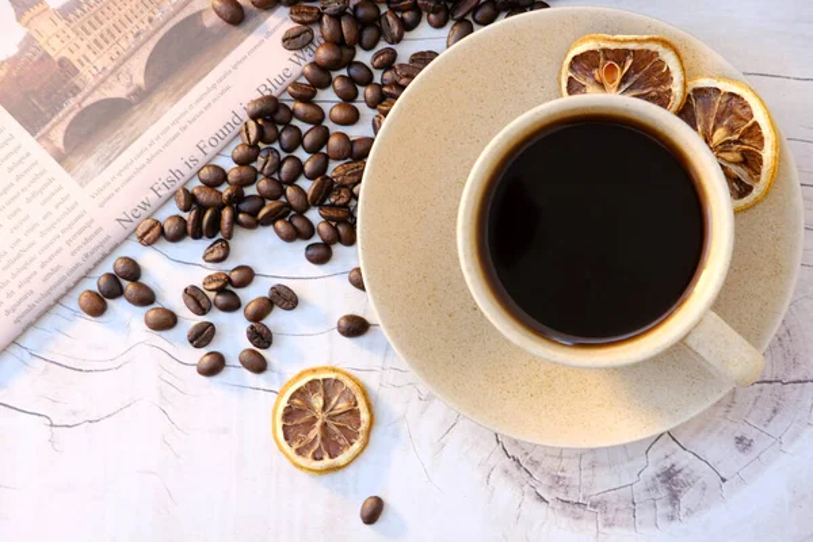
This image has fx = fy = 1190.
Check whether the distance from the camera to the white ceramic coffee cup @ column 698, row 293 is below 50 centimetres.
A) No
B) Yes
B
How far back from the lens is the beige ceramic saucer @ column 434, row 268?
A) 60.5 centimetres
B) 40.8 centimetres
B
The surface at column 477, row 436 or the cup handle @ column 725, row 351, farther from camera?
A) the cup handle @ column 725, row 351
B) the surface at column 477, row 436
B
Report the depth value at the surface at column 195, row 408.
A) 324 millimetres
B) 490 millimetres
B
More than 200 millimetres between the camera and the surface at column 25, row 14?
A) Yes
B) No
A
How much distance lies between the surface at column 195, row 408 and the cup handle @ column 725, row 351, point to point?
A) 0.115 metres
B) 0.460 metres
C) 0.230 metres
C
